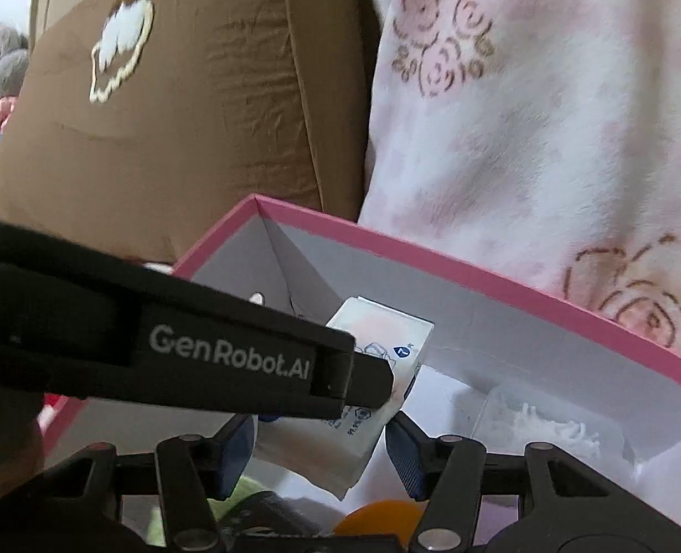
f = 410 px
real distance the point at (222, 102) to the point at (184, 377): 0.24 m
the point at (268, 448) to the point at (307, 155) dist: 0.20 m
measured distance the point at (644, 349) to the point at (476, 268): 0.09 m
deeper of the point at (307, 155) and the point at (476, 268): the point at (307, 155)
